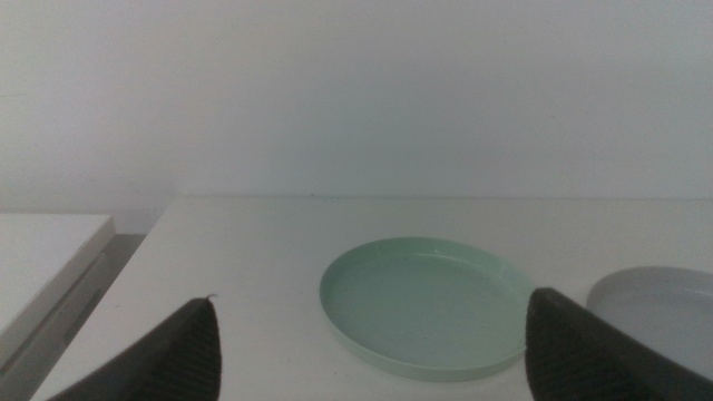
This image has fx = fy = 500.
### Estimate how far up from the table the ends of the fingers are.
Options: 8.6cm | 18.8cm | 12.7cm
18.8cm

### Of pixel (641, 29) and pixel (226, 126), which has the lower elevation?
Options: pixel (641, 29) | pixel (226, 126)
pixel (226, 126)

